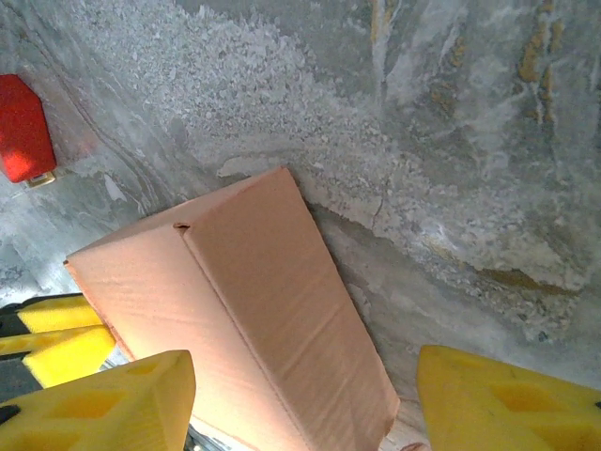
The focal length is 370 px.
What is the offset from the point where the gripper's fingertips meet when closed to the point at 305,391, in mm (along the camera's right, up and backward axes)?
(0, -16, -20)

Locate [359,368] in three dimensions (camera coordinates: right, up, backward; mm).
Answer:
(20, -51, -129)

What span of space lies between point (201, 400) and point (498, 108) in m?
0.163

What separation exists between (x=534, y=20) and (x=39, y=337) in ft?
0.800

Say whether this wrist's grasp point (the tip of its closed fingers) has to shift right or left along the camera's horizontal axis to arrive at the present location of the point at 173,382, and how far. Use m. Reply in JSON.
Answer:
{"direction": "left", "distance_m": 0.030}

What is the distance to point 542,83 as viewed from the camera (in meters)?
0.067

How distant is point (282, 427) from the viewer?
118 millimetres

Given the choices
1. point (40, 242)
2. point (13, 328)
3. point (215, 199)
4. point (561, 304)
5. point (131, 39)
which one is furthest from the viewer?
point (40, 242)

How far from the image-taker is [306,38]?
9.3 centimetres

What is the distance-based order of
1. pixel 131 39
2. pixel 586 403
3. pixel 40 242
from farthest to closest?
pixel 40 242 → pixel 131 39 → pixel 586 403

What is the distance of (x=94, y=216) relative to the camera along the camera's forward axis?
269 mm

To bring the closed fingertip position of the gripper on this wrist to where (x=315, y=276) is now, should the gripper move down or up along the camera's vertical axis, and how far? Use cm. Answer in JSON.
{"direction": "up", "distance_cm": 1.9}

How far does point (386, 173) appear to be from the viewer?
3.84 inches

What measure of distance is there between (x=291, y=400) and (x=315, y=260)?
0.141 feet

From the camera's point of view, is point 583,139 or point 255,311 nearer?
point 583,139

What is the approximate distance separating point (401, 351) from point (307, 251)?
5.1 cm

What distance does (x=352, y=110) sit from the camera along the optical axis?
9.5 centimetres

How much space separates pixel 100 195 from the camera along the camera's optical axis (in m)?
0.239

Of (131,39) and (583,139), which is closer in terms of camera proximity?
(583,139)

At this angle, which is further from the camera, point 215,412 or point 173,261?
point 215,412

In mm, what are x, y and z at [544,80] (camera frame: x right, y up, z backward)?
(45, 27, -67)

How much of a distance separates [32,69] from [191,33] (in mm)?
154

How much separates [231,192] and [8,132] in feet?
0.649

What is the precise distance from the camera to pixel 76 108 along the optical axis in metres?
0.197

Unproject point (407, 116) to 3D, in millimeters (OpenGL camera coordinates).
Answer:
(25, 26, -86)

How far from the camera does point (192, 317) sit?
11.8 cm

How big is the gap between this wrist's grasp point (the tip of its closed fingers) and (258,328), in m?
0.018
